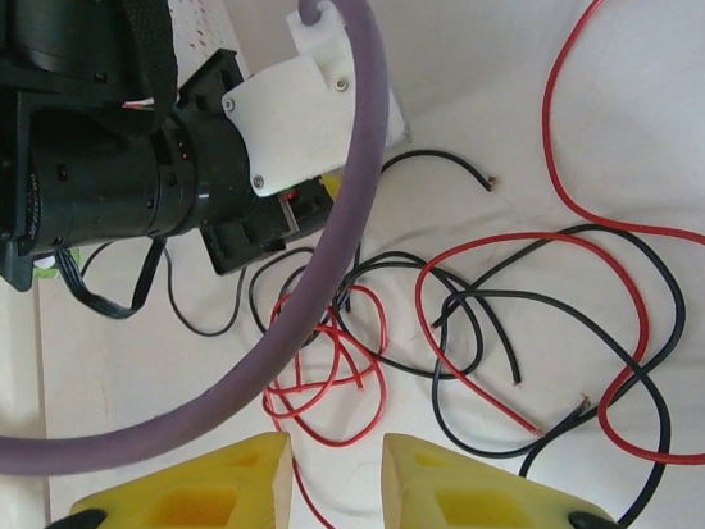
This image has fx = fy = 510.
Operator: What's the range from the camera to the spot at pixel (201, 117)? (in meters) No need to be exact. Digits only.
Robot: 0.23
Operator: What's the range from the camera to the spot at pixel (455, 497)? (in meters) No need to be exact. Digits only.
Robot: 0.07
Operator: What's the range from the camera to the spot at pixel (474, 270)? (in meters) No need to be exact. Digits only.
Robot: 0.27
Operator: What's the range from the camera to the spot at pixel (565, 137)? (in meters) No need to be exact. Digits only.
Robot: 0.25
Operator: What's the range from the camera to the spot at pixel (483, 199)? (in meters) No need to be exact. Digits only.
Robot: 0.27
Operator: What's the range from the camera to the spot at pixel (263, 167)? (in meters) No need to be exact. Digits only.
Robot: 0.24
